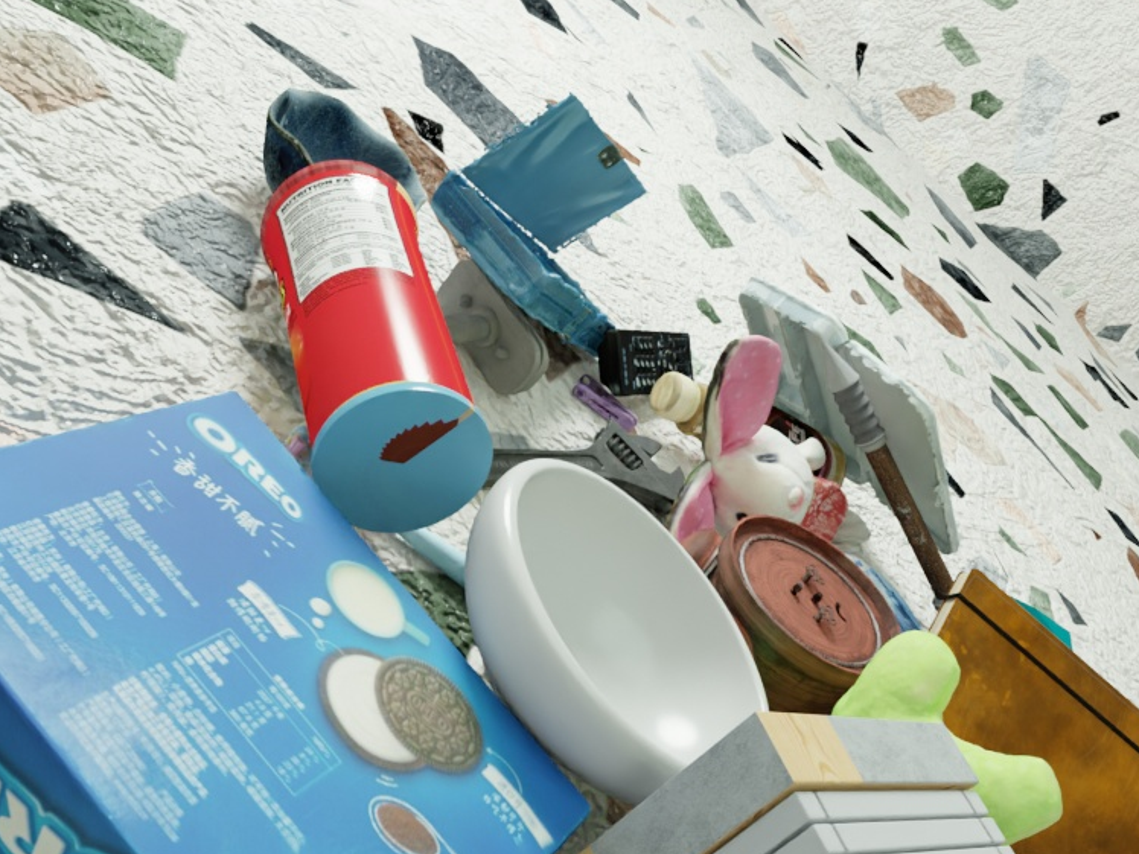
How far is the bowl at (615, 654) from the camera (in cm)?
63.6
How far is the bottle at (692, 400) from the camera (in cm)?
100.4
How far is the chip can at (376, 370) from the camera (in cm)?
69.6
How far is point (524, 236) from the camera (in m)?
0.844
